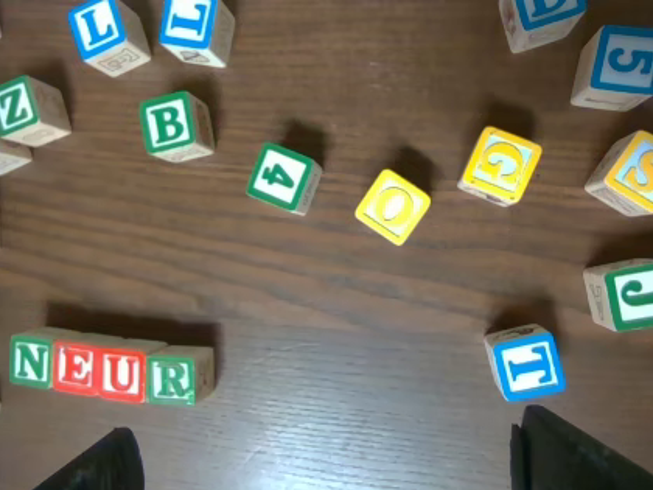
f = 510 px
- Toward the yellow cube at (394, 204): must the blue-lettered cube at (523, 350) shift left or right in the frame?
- left
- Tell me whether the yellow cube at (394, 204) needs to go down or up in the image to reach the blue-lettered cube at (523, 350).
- down
